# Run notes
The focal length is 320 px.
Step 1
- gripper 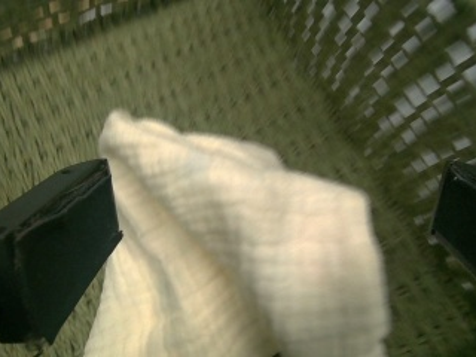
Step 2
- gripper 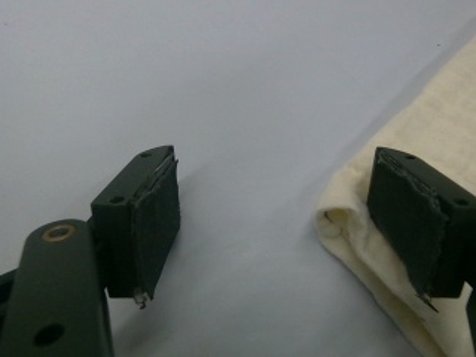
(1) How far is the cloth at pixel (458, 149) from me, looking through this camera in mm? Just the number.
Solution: 117
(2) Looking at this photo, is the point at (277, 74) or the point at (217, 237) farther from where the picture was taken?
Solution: point at (277, 74)
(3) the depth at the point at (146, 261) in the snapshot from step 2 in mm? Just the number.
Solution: 73
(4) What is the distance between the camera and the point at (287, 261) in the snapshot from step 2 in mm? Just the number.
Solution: 100
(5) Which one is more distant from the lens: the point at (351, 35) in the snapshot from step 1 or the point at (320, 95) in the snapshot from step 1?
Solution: point at (320, 95) in the snapshot from step 1
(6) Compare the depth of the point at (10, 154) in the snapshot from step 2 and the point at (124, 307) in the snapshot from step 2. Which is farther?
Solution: point at (10, 154) in the snapshot from step 2
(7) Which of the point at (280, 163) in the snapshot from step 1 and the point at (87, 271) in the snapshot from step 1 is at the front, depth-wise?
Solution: point at (87, 271) in the snapshot from step 1
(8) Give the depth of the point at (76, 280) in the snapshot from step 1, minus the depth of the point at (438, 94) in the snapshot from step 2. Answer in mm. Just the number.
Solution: -54
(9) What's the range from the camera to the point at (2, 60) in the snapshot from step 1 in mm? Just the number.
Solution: 236
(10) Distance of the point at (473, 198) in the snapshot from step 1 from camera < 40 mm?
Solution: No.
